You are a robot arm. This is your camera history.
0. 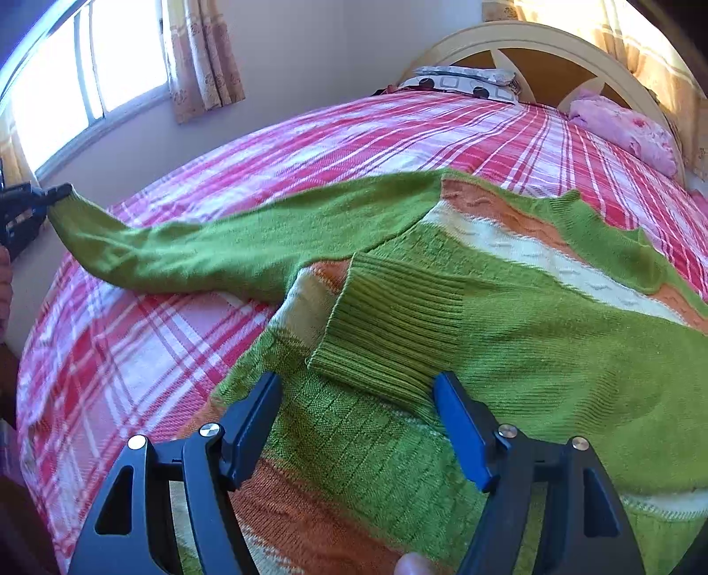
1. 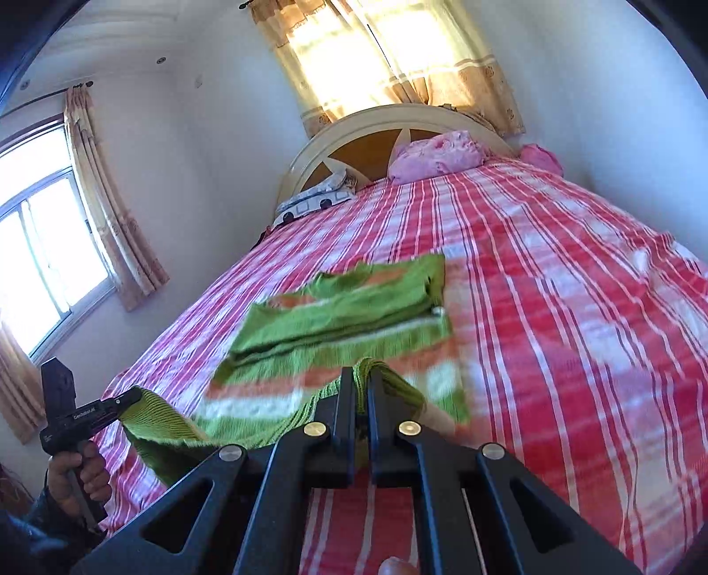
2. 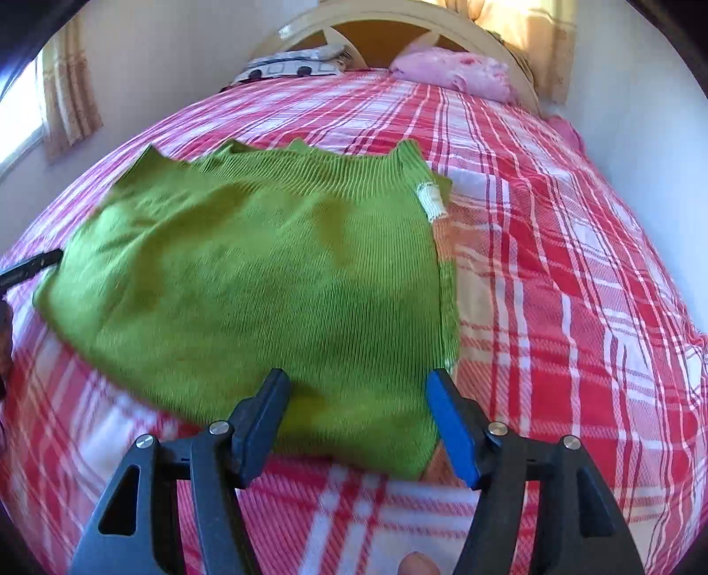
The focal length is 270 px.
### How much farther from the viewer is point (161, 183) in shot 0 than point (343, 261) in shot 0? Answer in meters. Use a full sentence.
Seen from the camera, point (161, 183) in shot 0 lies further off than point (343, 261) in shot 0 by about 0.274 metres.

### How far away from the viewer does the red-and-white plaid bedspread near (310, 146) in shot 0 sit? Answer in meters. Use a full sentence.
The red-and-white plaid bedspread near (310, 146) in shot 0 lies at roughly 0.382 metres from the camera.

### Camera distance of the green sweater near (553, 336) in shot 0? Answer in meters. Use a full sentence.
The depth of the green sweater near (553, 336) in shot 0 is 0.110 metres.

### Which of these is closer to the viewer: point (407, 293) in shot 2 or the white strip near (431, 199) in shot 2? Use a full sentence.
Of point (407, 293) in shot 2 and the white strip near (431, 199) in shot 2, the shallower in depth is point (407, 293) in shot 2.

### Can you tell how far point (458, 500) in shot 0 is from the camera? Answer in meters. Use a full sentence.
From the lens, point (458, 500) in shot 0 is about 0.075 metres away.

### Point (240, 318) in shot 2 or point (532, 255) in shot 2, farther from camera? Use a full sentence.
For point (240, 318) in shot 2 versus point (532, 255) in shot 2, the deeper object is point (532, 255) in shot 2.

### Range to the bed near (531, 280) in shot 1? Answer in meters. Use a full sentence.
From where the picture was taken, the bed near (531, 280) in shot 1 is about 0.325 metres away.

